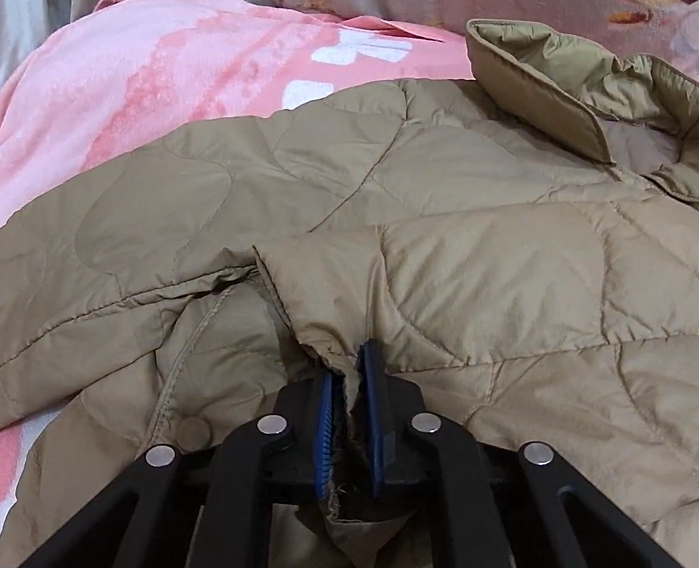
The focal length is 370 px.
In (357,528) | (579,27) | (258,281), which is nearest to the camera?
(357,528)

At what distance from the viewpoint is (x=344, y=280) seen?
0.12 m

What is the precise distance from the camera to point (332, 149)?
190 mm

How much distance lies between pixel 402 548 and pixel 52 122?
1.278ft

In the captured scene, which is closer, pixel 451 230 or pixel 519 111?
pixel 451 230

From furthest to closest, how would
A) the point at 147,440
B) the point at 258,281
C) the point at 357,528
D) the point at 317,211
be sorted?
the point at 317,211 > the point at 258,281 > the point at 147,440 > the point at 357,528

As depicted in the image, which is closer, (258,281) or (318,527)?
(318,527)

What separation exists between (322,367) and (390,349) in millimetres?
23

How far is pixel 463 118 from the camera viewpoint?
0.704 ft

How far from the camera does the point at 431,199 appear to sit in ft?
0.54

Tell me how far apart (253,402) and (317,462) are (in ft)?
0.14

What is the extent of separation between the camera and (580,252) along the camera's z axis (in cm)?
13.0

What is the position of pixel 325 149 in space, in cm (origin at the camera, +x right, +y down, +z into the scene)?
(-1.3, -7.3, 19.0)

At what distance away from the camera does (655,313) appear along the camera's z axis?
10.9 cm

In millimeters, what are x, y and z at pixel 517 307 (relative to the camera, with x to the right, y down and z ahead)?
(56, 9, 115)

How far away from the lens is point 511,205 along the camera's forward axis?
0.15 m

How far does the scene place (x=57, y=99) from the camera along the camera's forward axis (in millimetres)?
227

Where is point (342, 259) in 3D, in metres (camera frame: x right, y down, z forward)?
(-0.002, -0.008, 0.128)

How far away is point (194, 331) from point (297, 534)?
0.08 meters

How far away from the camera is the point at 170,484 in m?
0.06

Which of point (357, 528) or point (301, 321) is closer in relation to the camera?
point (357, 528)

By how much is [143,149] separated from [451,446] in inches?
9.25
